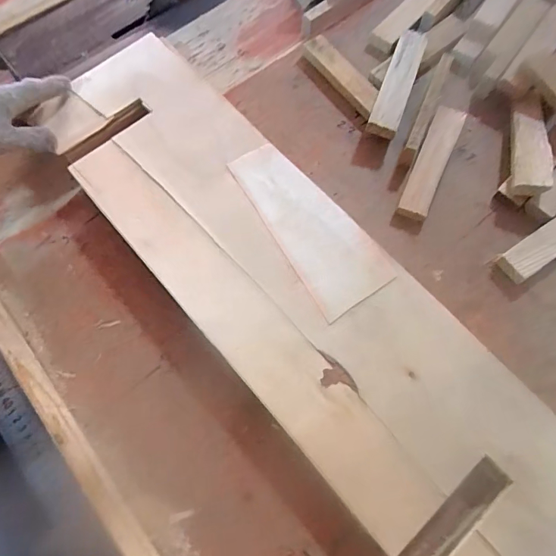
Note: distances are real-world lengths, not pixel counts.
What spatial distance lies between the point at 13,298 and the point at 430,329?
465 millimetres

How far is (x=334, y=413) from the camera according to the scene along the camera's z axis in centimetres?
40.3

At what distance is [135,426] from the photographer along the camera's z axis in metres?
0.447

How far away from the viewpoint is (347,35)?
0.597 meters

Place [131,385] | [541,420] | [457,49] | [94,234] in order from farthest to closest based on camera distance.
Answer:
[457,49]
[94,234]
[131,385]
[541,420]

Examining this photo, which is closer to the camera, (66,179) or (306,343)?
(306,343)

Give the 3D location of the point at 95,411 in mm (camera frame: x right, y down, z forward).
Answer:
(-194, 142, 455)

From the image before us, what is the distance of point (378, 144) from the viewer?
529 millimetres

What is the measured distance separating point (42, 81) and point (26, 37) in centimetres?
20.4

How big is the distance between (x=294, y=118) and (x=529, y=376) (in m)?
0.411

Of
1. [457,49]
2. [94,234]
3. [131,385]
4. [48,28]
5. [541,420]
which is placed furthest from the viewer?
[48,28]

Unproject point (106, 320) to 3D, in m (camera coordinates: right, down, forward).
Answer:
(-0.195, 0.048, 0.486)

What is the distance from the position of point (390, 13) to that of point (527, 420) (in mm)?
537

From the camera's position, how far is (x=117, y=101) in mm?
539

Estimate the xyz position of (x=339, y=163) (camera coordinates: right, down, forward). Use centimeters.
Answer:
(7.7, -14.4, 53.5)

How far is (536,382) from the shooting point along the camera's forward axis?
0.449 metres

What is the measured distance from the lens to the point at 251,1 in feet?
2.109

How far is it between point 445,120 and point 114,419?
516 mm

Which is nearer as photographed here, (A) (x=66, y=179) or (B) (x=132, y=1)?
(A) (x=66, y=179)

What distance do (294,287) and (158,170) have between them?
0.215 meters

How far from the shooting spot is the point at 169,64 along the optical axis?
55.9cm

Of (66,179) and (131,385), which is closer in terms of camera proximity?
(131,385)

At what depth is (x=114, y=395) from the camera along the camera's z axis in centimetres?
45.9
